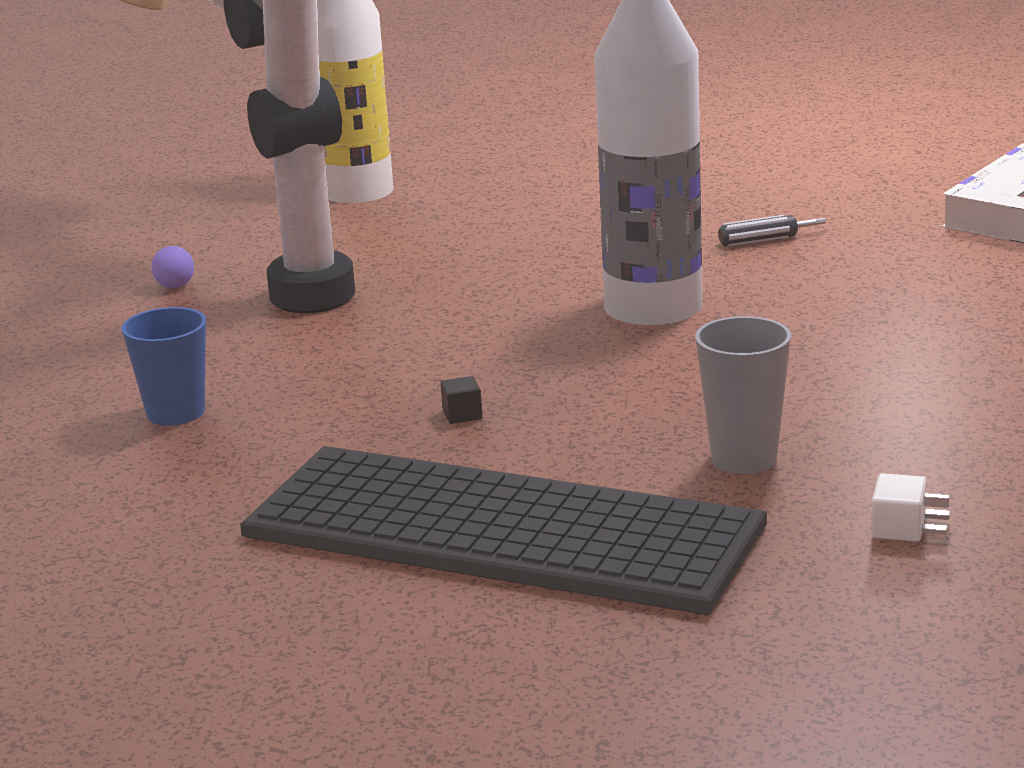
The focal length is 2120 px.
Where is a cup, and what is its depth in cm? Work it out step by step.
Location: (168, 362)
Endpoints: (163, 308), (163, 424)
Span in the image = 424 − 308 = 116 px
True span ≈ 9.7 cm
Depth = focal length × true span / span in the image = 2120 × 9.7 / 116 = 177.3 cm
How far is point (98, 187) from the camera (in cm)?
227.3
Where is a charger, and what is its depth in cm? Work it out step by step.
Location: (905, 508)
Endpoints: (908, 540), (913, 476)
Span in the image = √((913 − 908)² + (540 − 476)²) = 64 px
True span ≈ 4.8 cm
Depth = focal length × true span / span in the image = 2120 × 4.8 / 64 = 159.0 cm
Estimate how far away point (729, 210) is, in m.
2.107
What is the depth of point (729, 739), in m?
1.287
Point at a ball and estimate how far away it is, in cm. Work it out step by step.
Location: (172, 267)
Endpoints: (151, 267), (193, 267)
Span in the image = 193 − 151 = 42 px
True span ≈ 3.9 cm
Depth = focal length × true span / span in the image = 2120 × 3.9 / 42 = 196.9 cm
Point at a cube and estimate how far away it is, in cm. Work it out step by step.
Location: (461, 399)
Endpoints: (458, 378), (464, 421)
Span in the image = √((464 − 458)² + (421 − 378)²) = 43 px
True span ≈ 3.5 cm
Depth = focal length × true span / span in the image = 2120 × 3.5 / 43 = 172.6 cm
